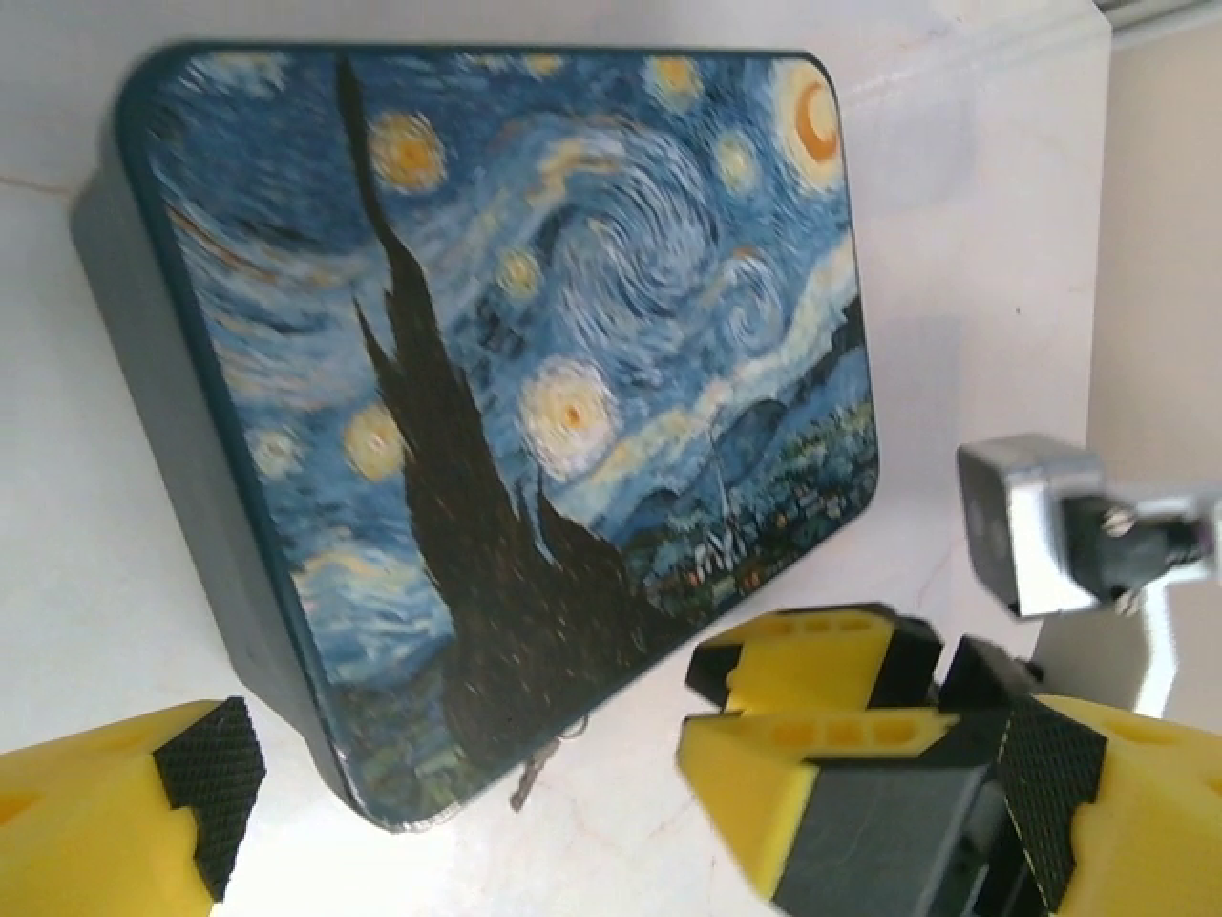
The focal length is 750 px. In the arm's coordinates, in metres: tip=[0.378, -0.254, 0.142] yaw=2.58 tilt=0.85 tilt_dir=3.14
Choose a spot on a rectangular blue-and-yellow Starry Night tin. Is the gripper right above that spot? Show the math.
Rectangular blue-and-yellow Starry Night tin: at (575, 344)
Spot straight below the gripper: (428, 656)
Offset right in the picture ~ 0.033 m
Offset up in the picture ~ 0.055 m
Picture right, in the arm's axes = (cos(yaw), sin(yaw)) = (cos(2.58), sin(2.58)) = (-0.846, 0.533)
Picture up, in the arm's axes = (-sin(yaw), cos(yaw)) = (-0.533, -0.846)
Move = offset right * picture right + offset up * picture up = 0.033 * (-0.846, 0.533) + 0.055 * (-0.533, -0.846) = (-0.057, -0.029) m
New position = tip + move = (0.378, -0.254) + (-0.057, -0.029) = (0.321, -0.283) m
Length of the move = sqrt((-0.057)**2 + (-0.029)**2) = 0.064 m
Lined up (within 0.02 m)? 0.064 >= 0.02, so no
